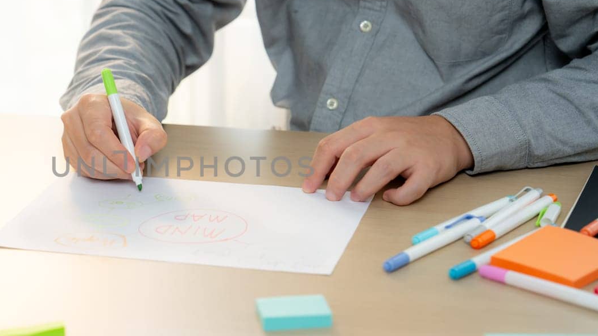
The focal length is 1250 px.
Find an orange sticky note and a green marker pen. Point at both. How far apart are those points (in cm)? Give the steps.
Orange sticky note: at (561, 257), depth ≈ 93.5 cm
Green marker pen: at (121, 123), depth ≈ 114.0 cm
Gap in the image plane ≈ 35.7 cm
Depth gap = 114.0 - 93.5 = 20.5 cm
Straight-line distance = √(gap in the image plane² + depth gap²) = √(35.7² + 20.5²) = 41.2 cm
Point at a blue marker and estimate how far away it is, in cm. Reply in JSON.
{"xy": [462, 217], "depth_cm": 102.3}
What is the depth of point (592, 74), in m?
1.198
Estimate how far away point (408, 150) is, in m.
1.104
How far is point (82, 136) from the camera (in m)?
1.155
